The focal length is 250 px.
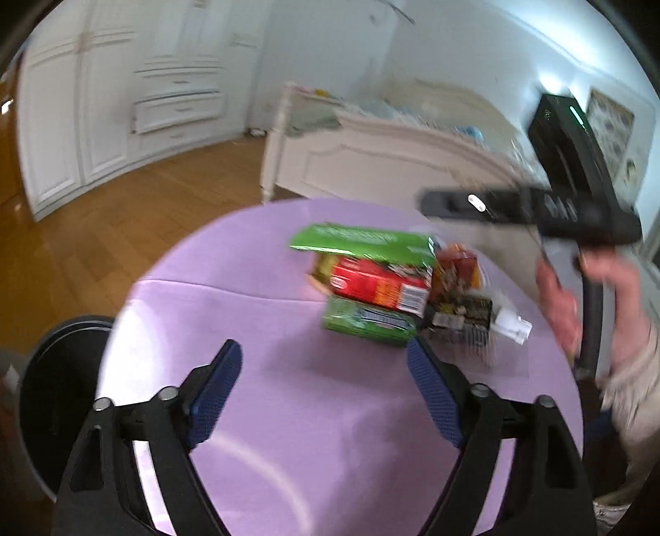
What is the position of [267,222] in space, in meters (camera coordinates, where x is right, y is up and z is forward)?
(-0.063, 0.059, 0.279)

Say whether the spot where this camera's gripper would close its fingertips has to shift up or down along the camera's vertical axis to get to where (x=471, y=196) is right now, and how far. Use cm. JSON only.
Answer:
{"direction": "up", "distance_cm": 7.8}

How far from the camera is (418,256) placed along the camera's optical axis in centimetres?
22.4

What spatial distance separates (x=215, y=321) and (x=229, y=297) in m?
0.026

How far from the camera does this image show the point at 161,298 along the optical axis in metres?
0.168

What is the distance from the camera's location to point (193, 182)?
4.514 ft

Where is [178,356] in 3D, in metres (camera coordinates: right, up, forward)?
(-0.096, -0.054, 0.143)

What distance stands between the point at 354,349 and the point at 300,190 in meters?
1.162

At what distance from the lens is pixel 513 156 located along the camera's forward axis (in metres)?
1.404

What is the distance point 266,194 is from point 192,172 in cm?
67.8

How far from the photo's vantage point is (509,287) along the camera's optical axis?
1.082 ft

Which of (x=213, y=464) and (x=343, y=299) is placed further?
(x=343, y=299)

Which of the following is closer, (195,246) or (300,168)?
(195,246)

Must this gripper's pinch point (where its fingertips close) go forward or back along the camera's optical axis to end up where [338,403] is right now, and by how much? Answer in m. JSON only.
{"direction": "forward", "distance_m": 0.027}

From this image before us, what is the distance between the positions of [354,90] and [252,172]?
1.784 metres

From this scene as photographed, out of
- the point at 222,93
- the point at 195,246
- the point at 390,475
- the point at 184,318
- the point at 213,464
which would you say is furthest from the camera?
the point at 222,93

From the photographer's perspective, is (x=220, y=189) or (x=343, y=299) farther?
(x=220, y=189)

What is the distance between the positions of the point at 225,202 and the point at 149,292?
49.72 inches

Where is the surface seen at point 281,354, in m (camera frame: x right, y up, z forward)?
(-0.030, -0.057, 0.174)

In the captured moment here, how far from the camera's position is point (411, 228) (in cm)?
36.0

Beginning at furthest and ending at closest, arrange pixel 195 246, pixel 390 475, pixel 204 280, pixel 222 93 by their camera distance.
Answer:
1. pixel 222 93
2. pixel 195 246
3. pixel 204 280
4. pixel 390 475

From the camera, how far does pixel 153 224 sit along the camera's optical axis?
1.016 meters

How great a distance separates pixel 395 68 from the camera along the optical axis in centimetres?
210.3

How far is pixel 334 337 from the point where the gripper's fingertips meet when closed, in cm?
7.1

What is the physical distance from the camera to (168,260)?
0.199m

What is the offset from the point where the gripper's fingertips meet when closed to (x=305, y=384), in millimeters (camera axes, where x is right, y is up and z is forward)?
(-12, -41, 31)

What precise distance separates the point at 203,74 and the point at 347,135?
153.3 cm
